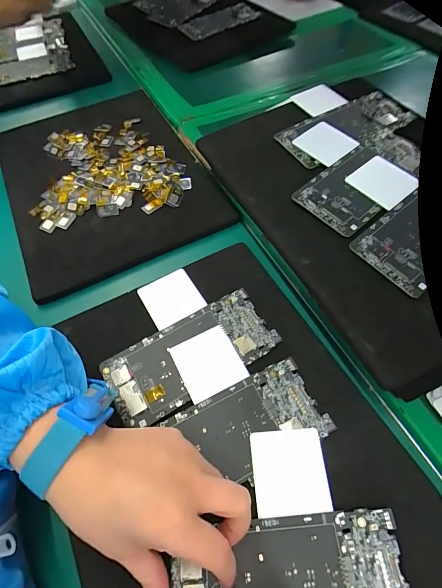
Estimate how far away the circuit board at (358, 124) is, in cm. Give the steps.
Endpoints: (278, 143), (414, 147)
Actual span: about 15.9 cm
Span in pixels = sqrt((414 - 278)^2 + (147 - 143)^2) = 136 px
Focal length: about 330 px
Depth = focal length * actual span / span in pixels = 330 * 15.9 / 136 = 38.6 cm
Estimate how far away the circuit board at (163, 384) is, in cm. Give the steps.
Endpoints: (116, 408), (265, 322)
Actual span: about 15.9 cm
Span in pixels = sqrt((265 - 116)^2 + (408 - 322)^2) = 172 px
Depth = focal length * actual span / span in pixels = 330 * 15.9 / 172 = 30.5 cm
